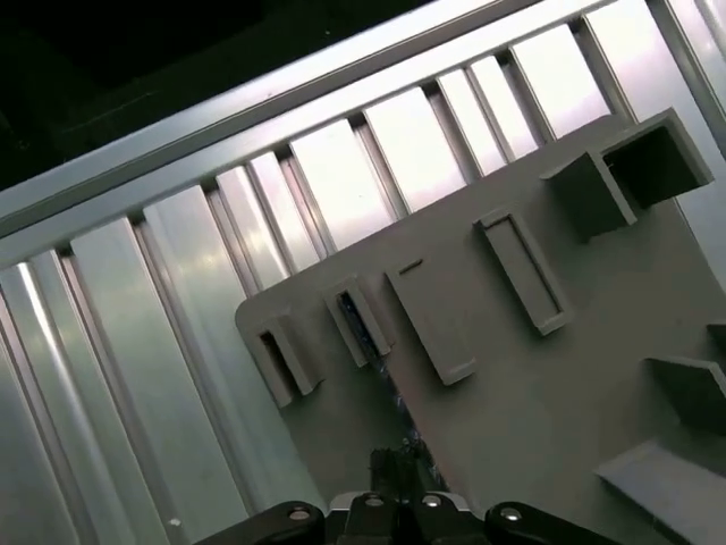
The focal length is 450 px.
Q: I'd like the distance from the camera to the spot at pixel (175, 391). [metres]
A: Its depth is about 0.213 m.
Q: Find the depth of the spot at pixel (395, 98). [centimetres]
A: I'd estimate 21.9 cm.
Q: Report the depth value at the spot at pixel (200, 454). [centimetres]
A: The spot at pixel (200, 454) sits about 21.1 cm away.
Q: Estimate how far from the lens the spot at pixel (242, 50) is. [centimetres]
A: The depth is 102.2 cm.
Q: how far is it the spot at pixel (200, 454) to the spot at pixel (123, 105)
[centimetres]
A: 105.2 cm
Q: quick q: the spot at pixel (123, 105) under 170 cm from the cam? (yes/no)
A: yes
